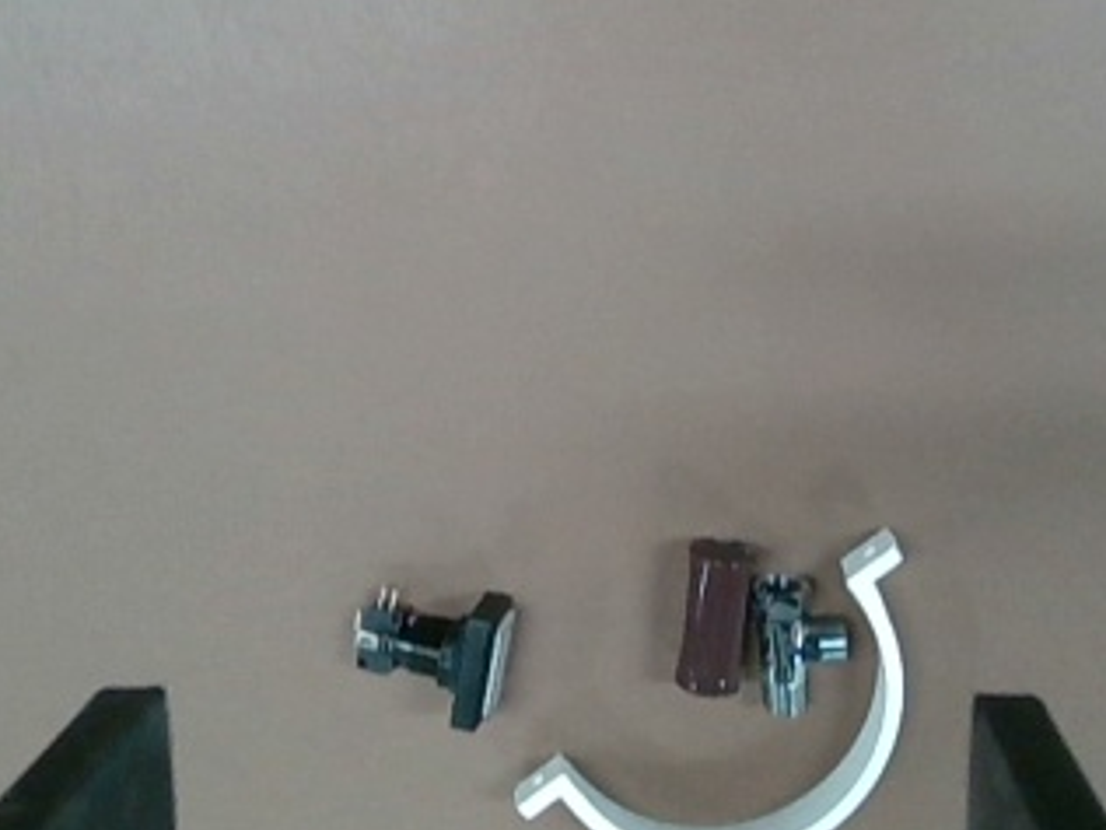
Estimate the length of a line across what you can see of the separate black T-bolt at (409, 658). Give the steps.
Physical size ≈ 6.5 cm
Endpoints: (354, 657), (504, 662)
Size in the image = √((504 - 354)² + (662 - 657)²) = 150 px
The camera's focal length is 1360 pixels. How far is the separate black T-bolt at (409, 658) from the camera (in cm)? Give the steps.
Depth = focal length · physical size / size in the image = 1360 · 6.5 / 150 = 58.9 cm
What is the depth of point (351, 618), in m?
0.588
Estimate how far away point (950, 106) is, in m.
0.569
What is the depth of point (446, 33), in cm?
55.6
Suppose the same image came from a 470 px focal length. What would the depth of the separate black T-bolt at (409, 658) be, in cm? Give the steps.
Depth = focal length · physical size / size in the image = 470 · 6.5 / 150 = 20.4 cm
